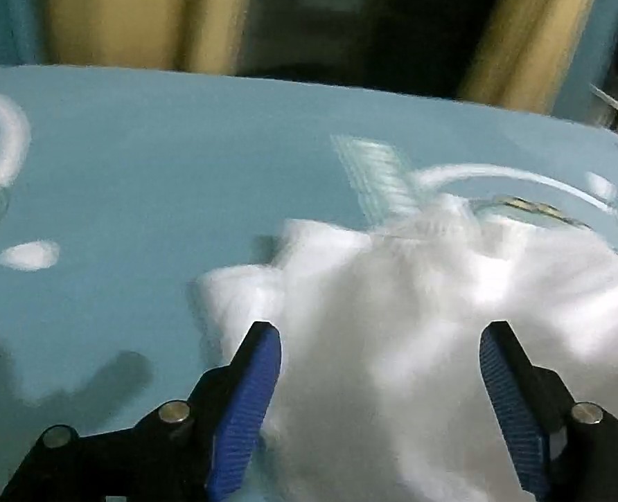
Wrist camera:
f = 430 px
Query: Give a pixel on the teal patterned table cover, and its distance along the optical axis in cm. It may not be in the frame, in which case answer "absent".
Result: <143, 181>, 29.7 centimetres
